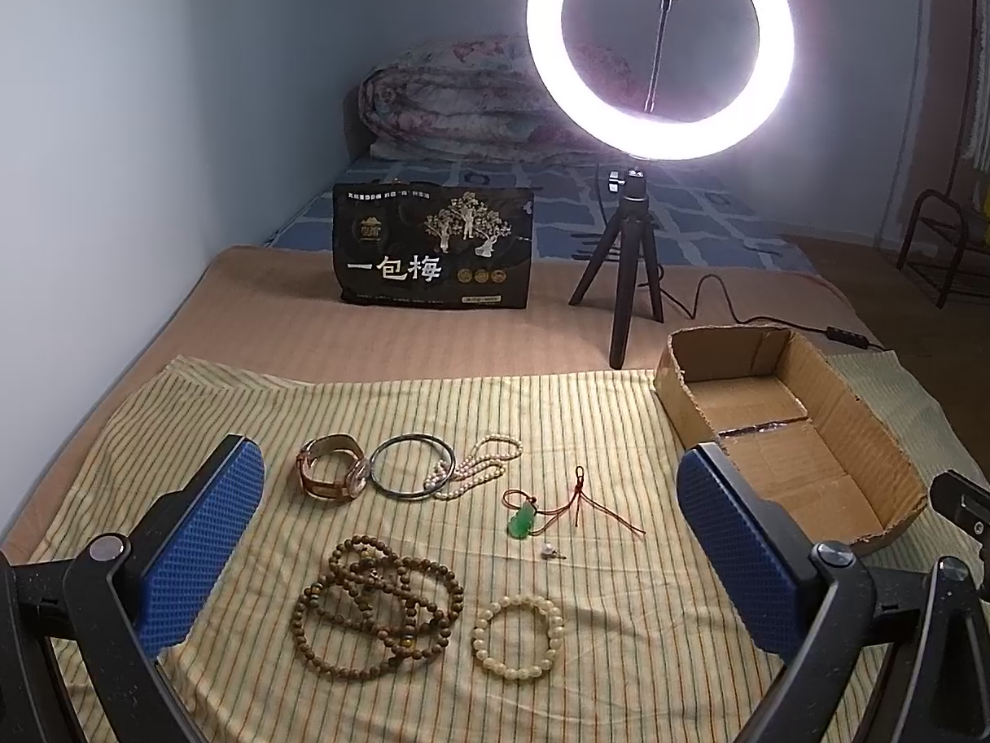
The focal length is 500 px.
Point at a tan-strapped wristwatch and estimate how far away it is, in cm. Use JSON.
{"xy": [348, 486], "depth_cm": 35.3}
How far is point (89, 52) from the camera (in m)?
0.362
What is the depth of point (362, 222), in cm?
57.8
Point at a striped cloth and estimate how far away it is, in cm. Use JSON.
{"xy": [655, 682], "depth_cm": 22.6}
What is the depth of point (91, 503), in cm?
31.5
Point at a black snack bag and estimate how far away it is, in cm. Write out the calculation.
Location: (406, 244)
Endpoints: (333, 241), (530, 248)
Apparent size = sqrt((530 - 333)^2 + (248 - 241)^2) = 197 px
Actual size: about 23.4 cm
Depth = focal length * actual size / apparent size = 500 * 23.4 / 197 = 59.4 cm
